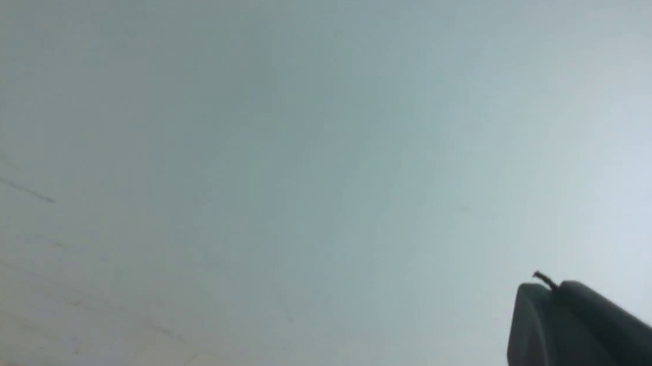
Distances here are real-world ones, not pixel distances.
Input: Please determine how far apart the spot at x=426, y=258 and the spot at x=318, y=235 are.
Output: Going straight from the spot at x=426, y=258 to the spot at x=318, y=235 covers 0.144 m.
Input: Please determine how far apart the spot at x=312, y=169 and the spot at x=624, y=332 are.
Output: Going straight from the spot at x=312, y=169 to the spot at x=624, y=332 covers 0.520 m.
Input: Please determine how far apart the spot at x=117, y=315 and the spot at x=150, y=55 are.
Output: Going straight from the spot at x=117, y=315 to the spot at x=150, y=55 covers 0.292 m.
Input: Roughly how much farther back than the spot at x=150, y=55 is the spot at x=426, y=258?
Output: The additional distance from the camera to the spot at x=426, y=258, beyond the spot at x=150, y=55, is 0.106 m.
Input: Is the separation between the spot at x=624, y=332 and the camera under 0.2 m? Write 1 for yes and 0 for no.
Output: 1
